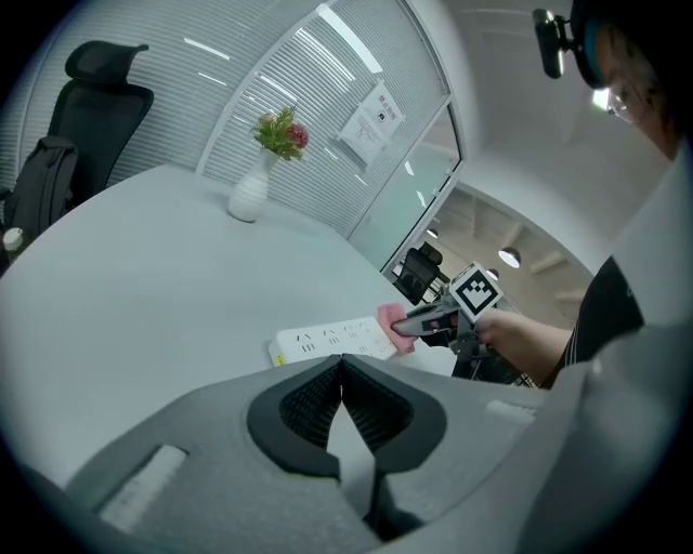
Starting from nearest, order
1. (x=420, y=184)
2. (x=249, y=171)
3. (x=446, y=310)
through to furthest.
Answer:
1. (x=446, y=310)
2. (x=249, y=171)
3. (x=420, y=184)

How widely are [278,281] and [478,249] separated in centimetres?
541.6

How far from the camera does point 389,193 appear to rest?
1.329 m

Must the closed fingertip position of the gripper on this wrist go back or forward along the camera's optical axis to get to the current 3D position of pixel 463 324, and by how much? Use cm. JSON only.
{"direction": "forward", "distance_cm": 10.5}

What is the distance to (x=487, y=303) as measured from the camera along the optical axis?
199 millimetres

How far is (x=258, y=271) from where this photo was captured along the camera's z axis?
275 mm

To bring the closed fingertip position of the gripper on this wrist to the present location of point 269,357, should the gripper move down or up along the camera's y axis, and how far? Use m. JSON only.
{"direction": "down", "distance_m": 0.039}

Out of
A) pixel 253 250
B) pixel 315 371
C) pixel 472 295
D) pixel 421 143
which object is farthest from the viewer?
pixel 421 143

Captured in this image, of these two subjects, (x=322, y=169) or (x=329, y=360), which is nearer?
(x=329, y=360)

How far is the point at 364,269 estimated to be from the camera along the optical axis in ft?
2.288

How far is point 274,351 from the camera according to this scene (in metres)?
0.158

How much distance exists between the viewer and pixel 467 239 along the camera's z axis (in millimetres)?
4069

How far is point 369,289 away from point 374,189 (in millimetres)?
1020

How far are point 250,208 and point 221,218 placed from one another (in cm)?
8.2

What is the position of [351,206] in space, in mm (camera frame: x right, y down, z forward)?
(50, -526, 1196)

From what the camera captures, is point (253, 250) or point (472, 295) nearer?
point (472, 295)

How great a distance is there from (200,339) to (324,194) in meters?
1.064

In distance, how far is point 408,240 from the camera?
1962mm

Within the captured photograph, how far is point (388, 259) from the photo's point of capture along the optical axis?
209.3 cm

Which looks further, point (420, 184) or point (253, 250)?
point (420, 184)

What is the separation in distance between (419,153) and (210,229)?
5.870 feet

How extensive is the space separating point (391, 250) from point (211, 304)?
2.029 m

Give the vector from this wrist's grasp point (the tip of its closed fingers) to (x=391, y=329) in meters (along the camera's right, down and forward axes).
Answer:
(0.083, 0.055, 0.194)

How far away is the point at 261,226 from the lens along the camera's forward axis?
1.484 ft

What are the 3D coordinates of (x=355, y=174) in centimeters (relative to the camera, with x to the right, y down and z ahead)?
(7.6, -70.2, 104.1)

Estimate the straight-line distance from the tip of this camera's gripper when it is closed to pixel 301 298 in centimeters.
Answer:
19.5

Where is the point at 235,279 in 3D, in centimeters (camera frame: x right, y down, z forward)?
(-16.7, 0.8, 22.2)
